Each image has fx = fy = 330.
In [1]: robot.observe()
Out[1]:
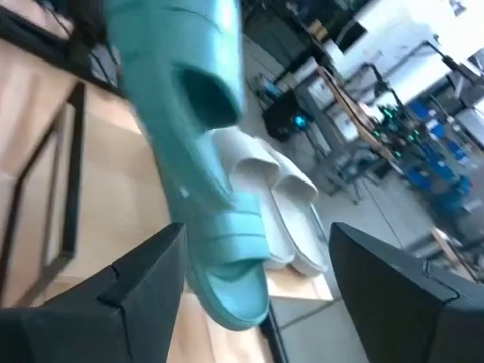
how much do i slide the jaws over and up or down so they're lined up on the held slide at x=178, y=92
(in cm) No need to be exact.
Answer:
4 left / 4 up
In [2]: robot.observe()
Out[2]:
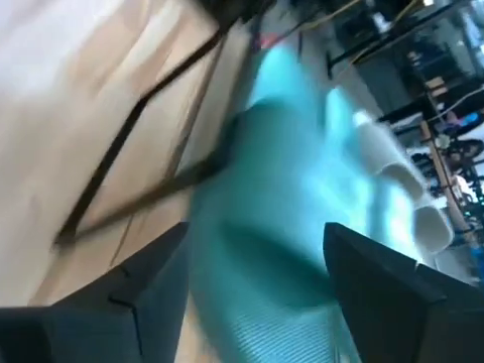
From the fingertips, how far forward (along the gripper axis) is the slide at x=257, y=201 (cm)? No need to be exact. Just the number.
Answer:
4
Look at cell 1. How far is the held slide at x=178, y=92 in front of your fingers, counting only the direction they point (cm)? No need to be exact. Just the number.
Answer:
5
